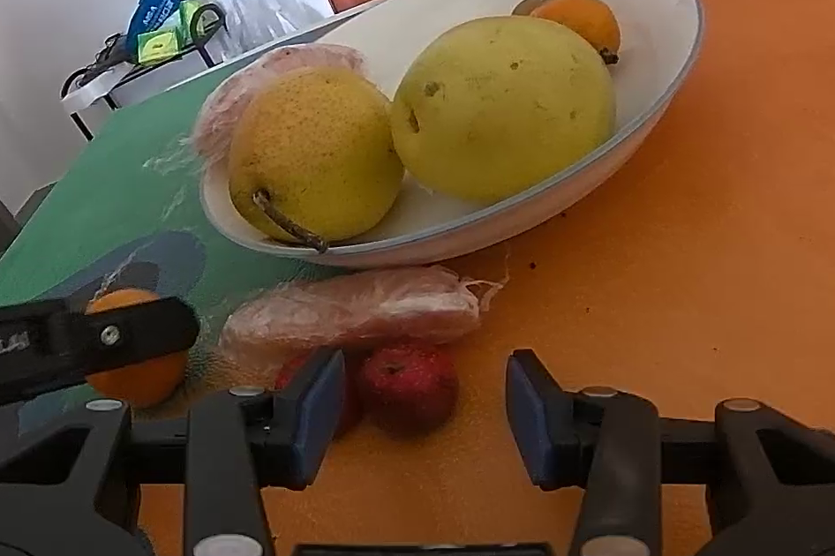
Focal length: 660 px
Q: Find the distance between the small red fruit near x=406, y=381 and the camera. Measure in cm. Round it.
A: The depth of the small red fruit near x=406, y=381 is 16 cm.
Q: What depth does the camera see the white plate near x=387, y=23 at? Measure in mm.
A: The white plate near x=387, y=23 has a depth from the camera of 325 mm.
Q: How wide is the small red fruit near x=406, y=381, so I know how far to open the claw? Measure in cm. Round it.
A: Width-wise, the small red fruit near x=406, y=381 comes in at 3 cm.
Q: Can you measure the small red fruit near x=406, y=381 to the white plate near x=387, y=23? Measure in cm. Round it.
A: Measured in 3D, the distance from the small red fruit near x=406, y=381 to the white plate near x=387, y=23 is 21 cm.
